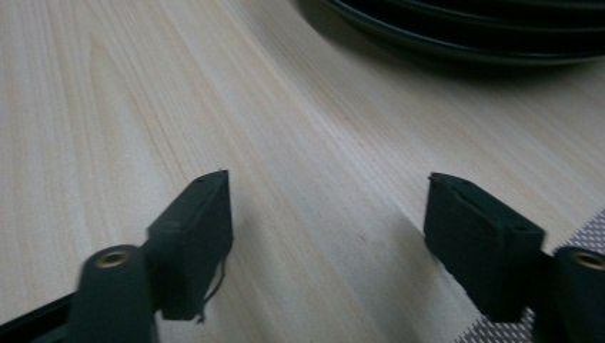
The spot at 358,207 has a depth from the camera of 112 mm.
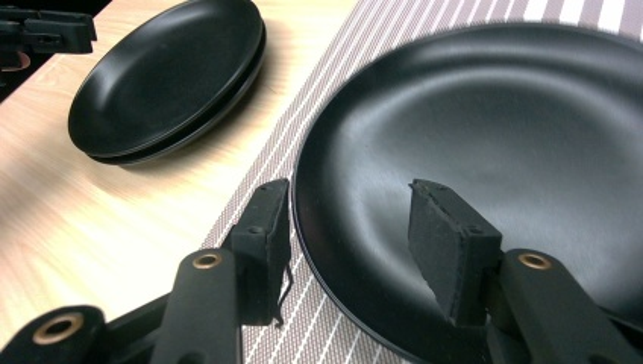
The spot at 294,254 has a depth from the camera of 206 mm.
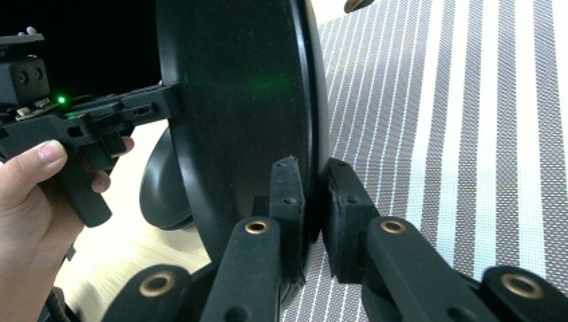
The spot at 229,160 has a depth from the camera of 203 mm.
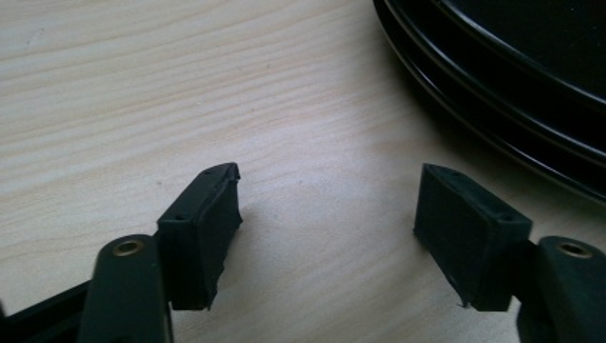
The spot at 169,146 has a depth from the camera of 121 mm.
